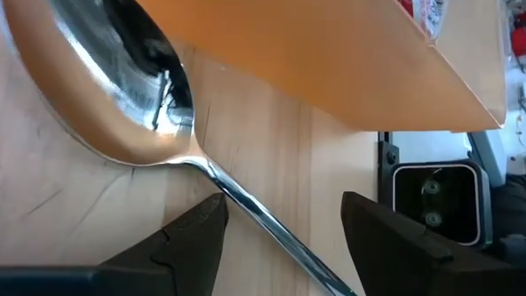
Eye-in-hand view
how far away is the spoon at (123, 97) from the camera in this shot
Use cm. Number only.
7.6
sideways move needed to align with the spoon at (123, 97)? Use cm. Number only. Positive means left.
4.6
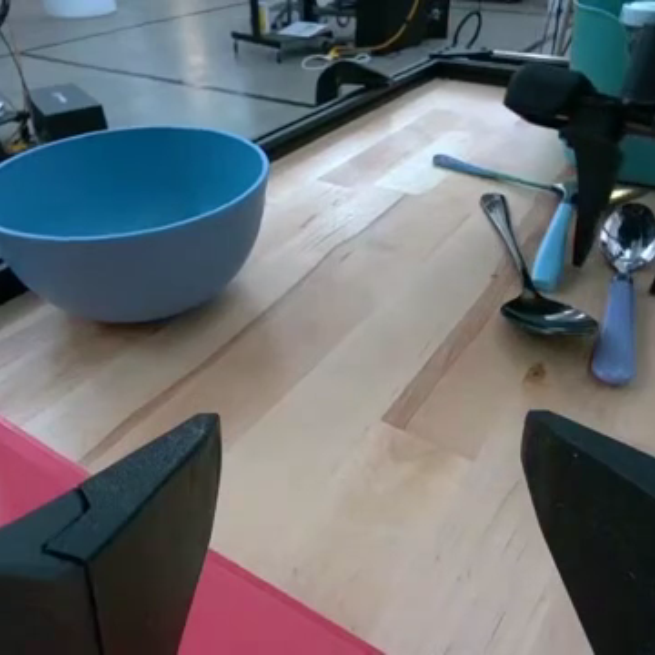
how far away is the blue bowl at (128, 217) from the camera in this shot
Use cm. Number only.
37.3
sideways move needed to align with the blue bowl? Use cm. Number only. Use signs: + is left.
13.4
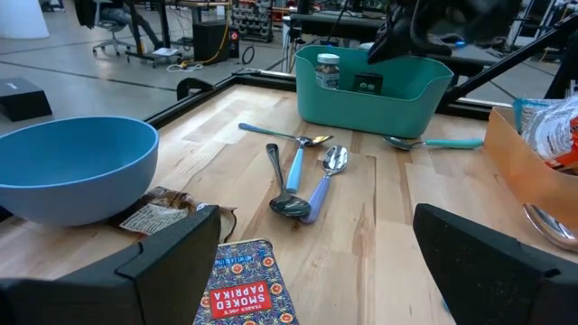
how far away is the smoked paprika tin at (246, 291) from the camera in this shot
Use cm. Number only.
19.1
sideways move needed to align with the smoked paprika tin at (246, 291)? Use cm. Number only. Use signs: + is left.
4.0
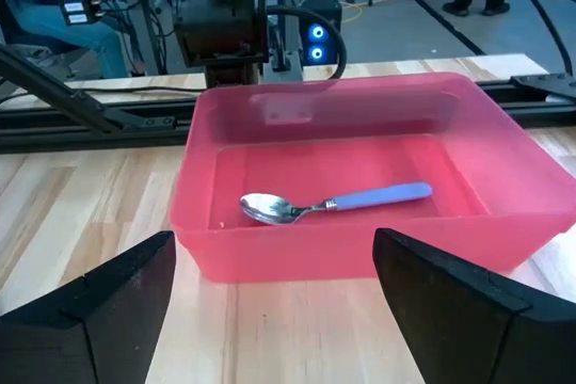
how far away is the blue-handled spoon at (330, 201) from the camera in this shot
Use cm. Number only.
29.3
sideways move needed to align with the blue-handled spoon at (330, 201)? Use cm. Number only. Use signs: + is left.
-5.6
